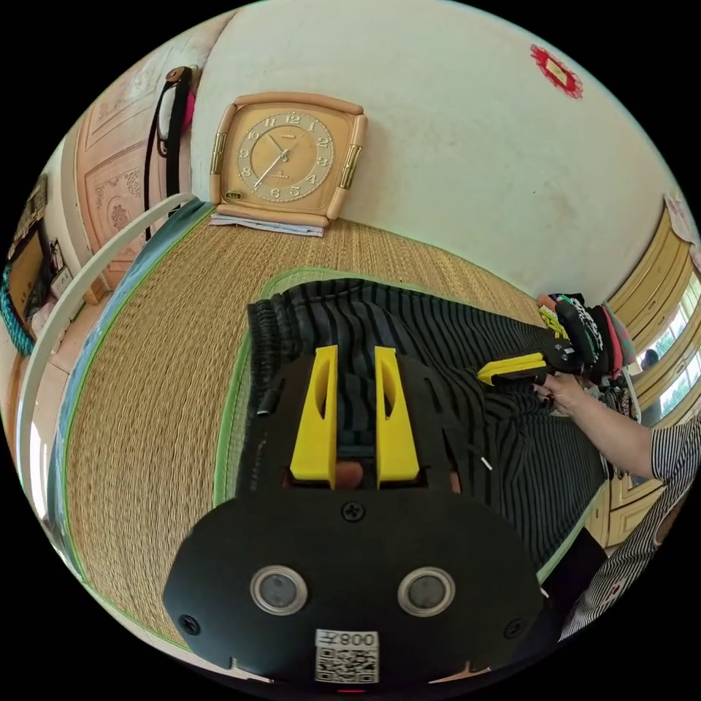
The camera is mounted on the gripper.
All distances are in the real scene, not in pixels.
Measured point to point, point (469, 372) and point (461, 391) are 7 cm apart.
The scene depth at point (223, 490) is 18 cm.
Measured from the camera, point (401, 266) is 52 cm away.
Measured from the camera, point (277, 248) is 41 cm away.
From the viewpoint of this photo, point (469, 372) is 34 cm away.
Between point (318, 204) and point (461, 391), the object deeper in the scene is point (318, 204).
